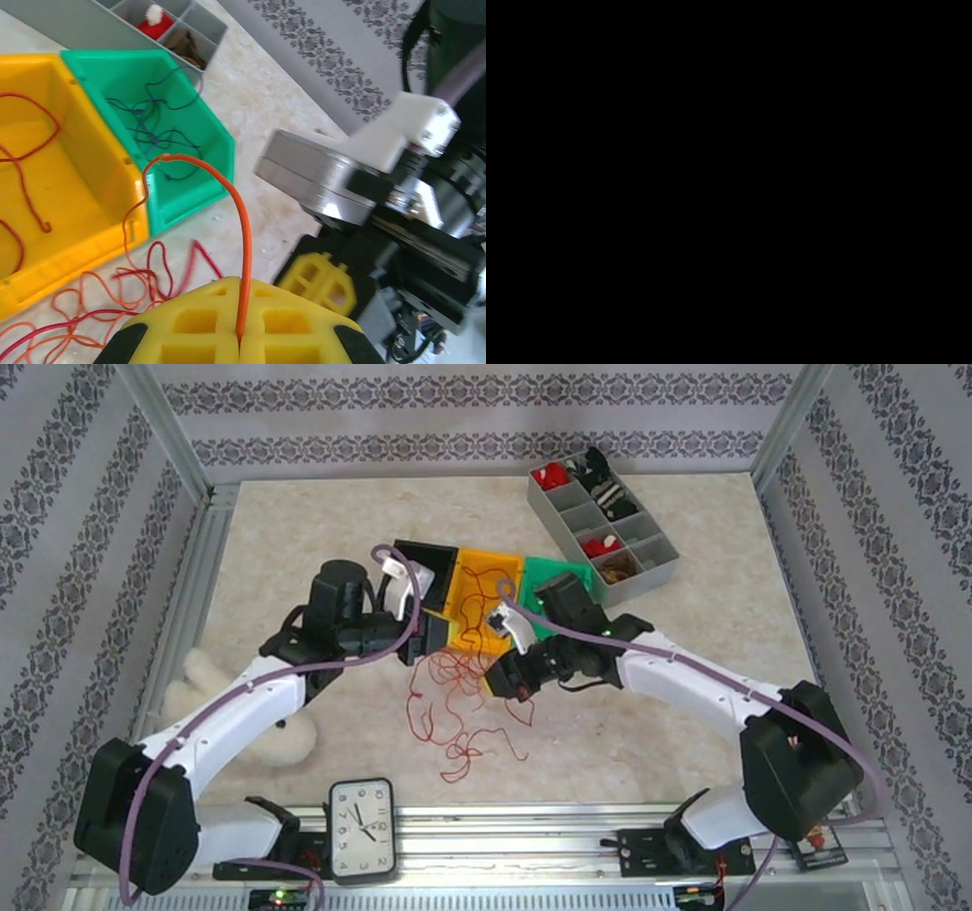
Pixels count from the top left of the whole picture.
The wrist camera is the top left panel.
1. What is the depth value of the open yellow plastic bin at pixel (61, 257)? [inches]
8.3 in.
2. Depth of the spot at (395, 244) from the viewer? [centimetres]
14.2 cm.
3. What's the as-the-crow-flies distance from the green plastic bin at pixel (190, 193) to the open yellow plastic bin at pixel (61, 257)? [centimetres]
12.7 cm.
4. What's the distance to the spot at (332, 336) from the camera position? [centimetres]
6.1 cm.
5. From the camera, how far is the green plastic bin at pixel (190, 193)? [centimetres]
30.1 cm.
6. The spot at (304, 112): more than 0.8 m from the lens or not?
No.
